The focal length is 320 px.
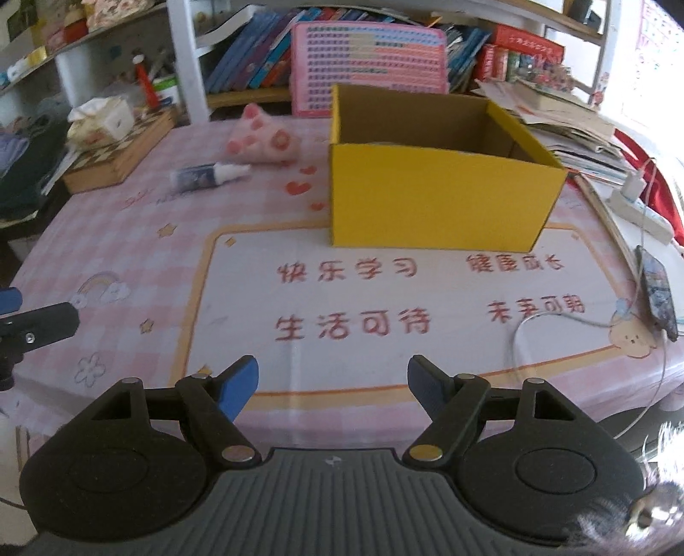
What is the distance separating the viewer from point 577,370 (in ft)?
0.76

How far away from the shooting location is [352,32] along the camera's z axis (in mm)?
488

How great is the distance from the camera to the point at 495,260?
322 mm

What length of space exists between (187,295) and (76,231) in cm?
27.9

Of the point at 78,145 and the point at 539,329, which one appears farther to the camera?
the point at 78,145

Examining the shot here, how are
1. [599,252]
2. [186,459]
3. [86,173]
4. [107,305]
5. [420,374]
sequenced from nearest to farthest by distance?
[186,459], [420,374], [107,305], [599,252], [86,173]

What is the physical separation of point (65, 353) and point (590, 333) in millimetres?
559

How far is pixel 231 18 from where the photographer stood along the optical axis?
1.481 ft

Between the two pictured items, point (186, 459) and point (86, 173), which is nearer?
point (186, 459)

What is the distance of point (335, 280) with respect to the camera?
0.998 feet

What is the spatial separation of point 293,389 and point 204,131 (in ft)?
1.82

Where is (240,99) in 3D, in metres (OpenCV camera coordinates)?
(-0.196, -0.401, 0.584)

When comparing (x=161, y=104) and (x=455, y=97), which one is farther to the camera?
(x=161, y=104)

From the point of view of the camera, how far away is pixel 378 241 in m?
0.33

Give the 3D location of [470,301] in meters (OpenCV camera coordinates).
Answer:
(0.134, 0.015, 0.287)

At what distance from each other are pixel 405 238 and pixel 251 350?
7.32 inches

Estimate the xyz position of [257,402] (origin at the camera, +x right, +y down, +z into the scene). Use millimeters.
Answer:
(-56, 89, 229)

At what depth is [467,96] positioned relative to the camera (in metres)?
0.37

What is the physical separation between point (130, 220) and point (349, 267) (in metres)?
0.32

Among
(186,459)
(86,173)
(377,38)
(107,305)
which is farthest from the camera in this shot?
(377,38)

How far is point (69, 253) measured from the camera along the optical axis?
0.34m

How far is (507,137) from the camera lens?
344mm

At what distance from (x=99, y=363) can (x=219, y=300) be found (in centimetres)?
14.1
